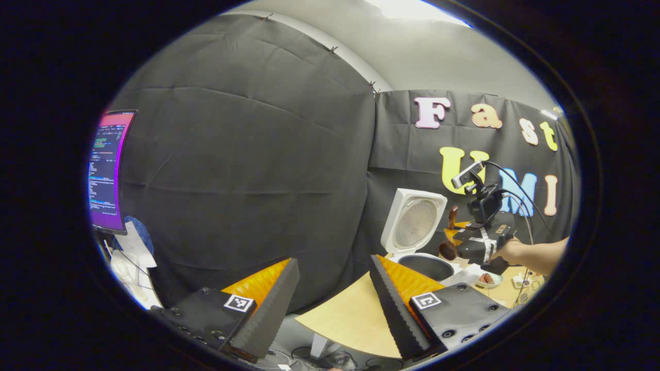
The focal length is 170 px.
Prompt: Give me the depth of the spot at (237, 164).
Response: About 541 mm

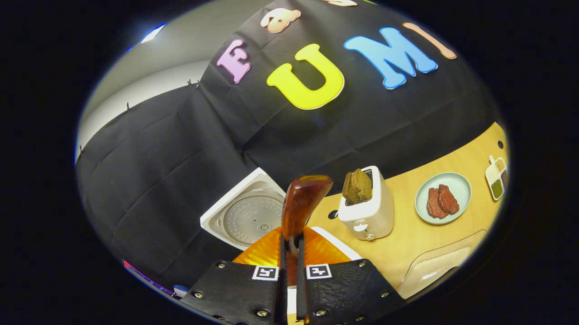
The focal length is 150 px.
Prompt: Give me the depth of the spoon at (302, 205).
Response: About 91 mm

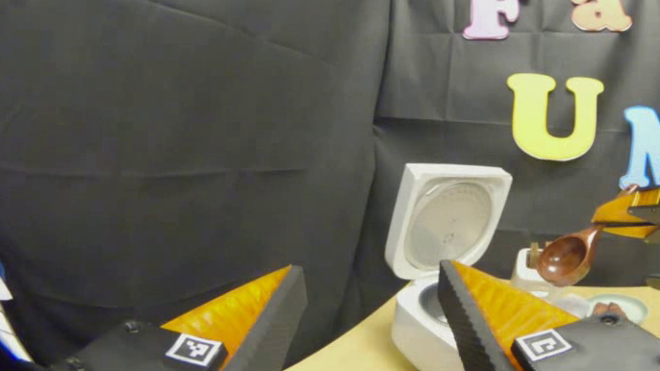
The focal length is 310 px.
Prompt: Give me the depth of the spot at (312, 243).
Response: About 1101 mm

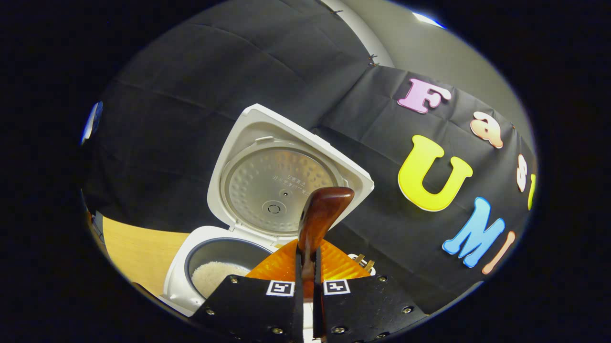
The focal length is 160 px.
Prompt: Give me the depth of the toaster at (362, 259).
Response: About 327 mm

